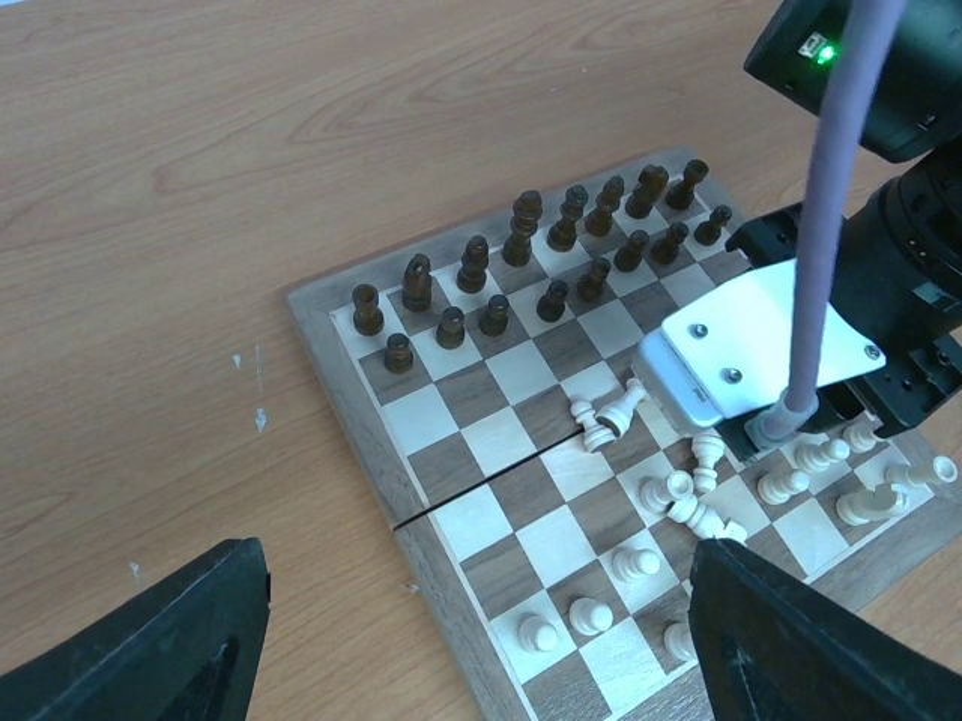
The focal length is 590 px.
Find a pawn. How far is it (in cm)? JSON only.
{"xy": [629, 254], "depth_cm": 34.5}
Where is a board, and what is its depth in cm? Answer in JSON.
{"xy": [508, 518], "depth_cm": 28.9}
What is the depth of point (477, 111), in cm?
43.0
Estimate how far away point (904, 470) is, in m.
0.314
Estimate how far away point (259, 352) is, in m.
0.338
